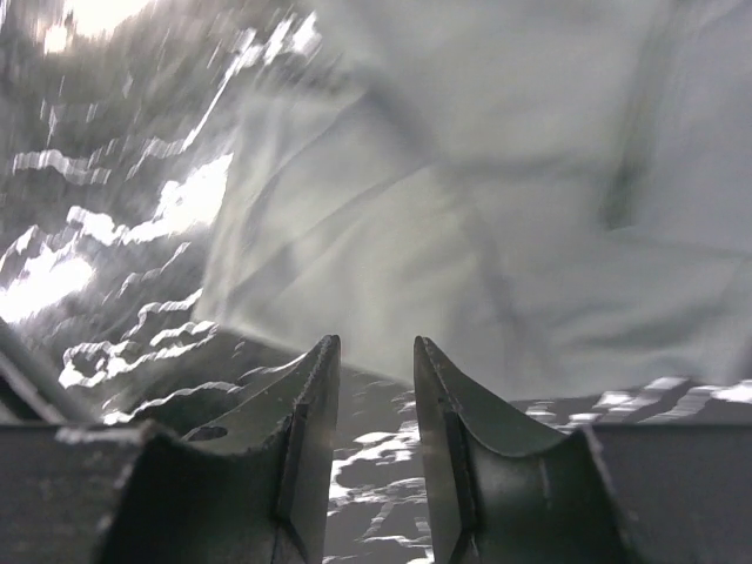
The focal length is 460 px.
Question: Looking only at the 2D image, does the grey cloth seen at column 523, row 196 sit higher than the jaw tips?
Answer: Yes

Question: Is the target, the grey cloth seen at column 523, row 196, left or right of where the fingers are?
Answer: Right

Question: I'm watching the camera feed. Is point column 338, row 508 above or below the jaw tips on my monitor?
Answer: Below

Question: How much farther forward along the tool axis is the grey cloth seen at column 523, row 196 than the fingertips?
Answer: 85 mm

